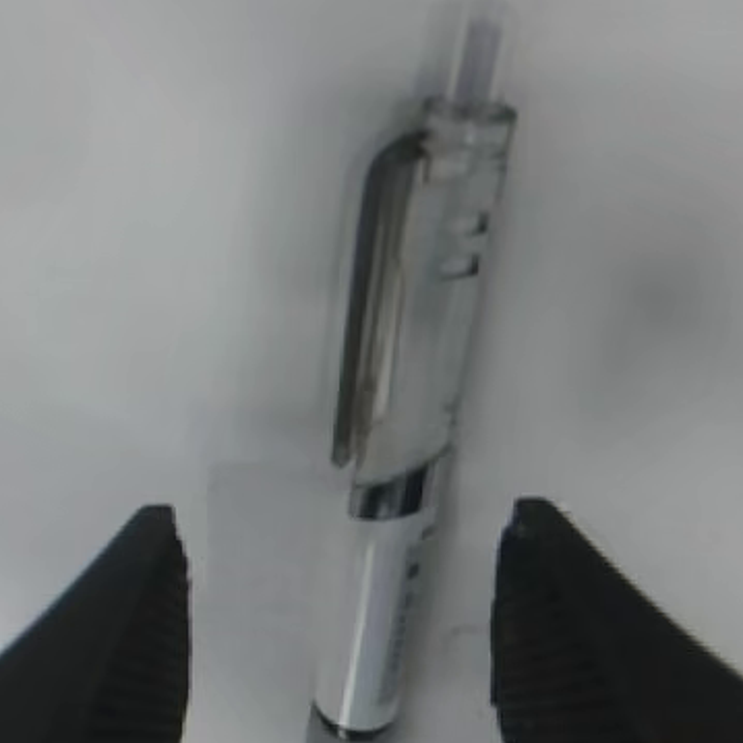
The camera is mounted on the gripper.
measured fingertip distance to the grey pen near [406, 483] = 0.01 m
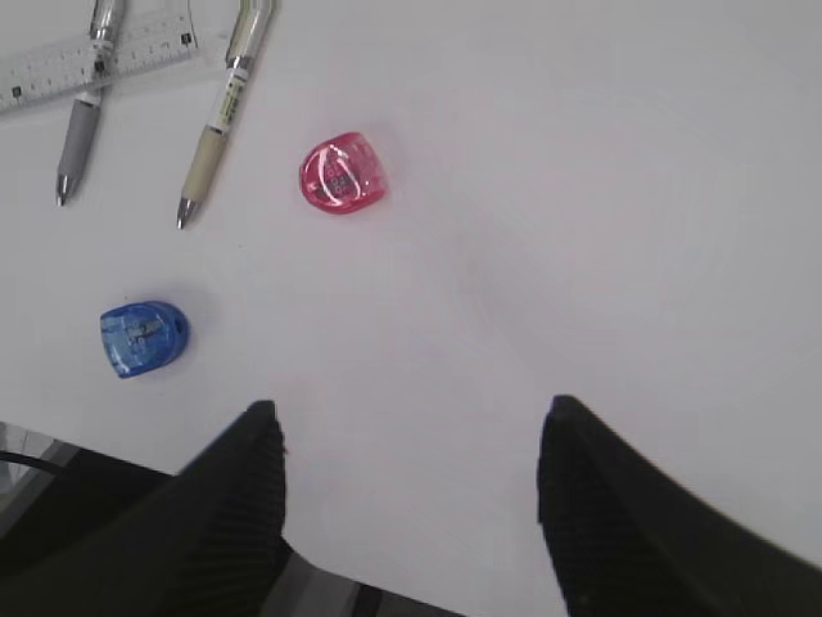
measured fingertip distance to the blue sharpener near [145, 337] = 0.25 m
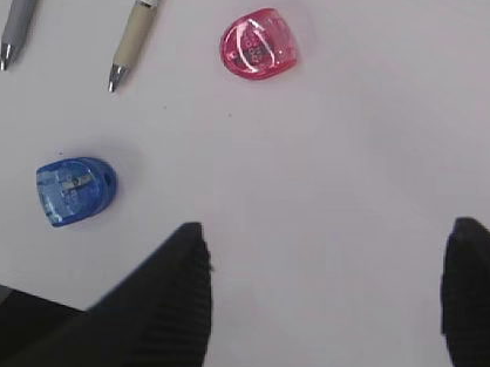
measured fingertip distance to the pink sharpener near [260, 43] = 0.22 m
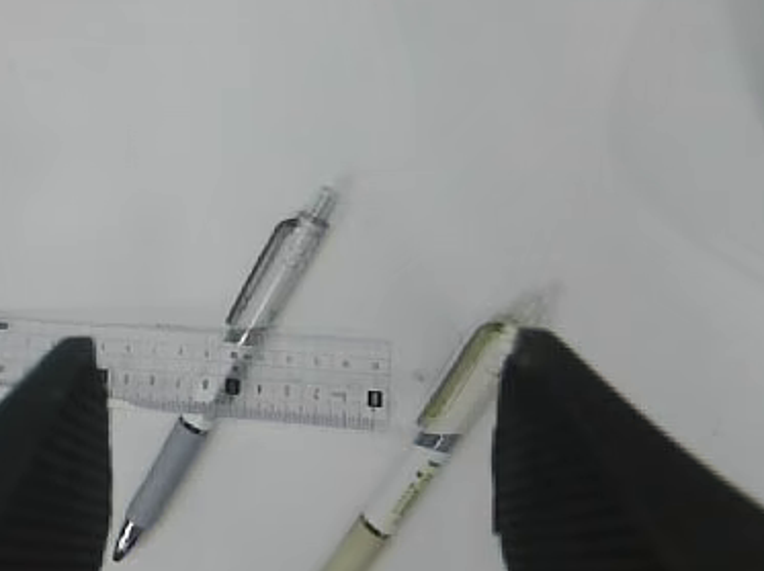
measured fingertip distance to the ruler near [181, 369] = 0.24 m
